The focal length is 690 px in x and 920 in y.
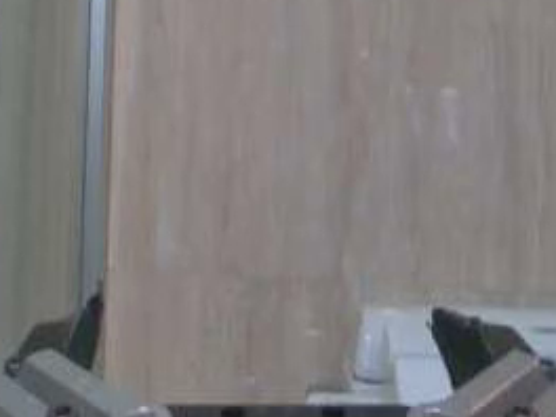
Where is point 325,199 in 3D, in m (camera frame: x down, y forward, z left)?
(-0.011, 1.057, -0.069)

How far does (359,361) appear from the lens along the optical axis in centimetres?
96.3

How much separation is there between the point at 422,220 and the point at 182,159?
1.228ft

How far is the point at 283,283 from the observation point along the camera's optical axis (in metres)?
1.058

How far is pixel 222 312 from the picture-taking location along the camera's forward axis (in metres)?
1.060

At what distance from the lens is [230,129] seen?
106.3 cm

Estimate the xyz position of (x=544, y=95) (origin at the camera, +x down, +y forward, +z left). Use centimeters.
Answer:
(-12.9, 105.5, -40.3)

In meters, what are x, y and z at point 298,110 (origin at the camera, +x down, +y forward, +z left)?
(-0.114, 1.061, -0.028)

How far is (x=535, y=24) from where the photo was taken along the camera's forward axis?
1.057 meters

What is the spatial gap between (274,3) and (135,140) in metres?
0.272

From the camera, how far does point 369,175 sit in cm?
105.6

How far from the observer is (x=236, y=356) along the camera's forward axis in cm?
105.8

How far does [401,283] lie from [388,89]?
221 millimetres

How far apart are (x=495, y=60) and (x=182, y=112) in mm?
489

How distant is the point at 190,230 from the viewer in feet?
3.488

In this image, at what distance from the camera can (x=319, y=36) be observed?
1062mm

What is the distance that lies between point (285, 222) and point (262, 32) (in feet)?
0.738

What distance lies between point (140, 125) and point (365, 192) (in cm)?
35.9
